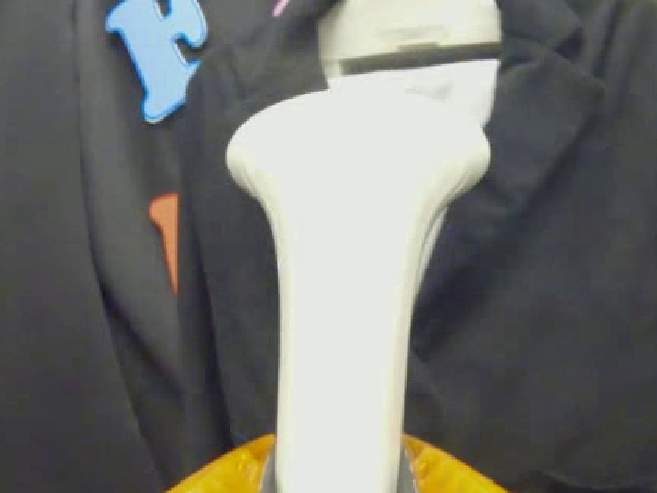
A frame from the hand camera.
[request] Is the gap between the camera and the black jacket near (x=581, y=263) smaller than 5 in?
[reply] no
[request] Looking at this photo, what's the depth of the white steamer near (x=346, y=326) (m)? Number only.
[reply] 0.126
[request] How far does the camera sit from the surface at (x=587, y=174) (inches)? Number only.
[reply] 10.9
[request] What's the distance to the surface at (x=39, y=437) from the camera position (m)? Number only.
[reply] 0.781
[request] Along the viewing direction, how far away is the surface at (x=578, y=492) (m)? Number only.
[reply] 0.274
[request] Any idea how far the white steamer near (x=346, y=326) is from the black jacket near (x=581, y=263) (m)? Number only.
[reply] 0.214
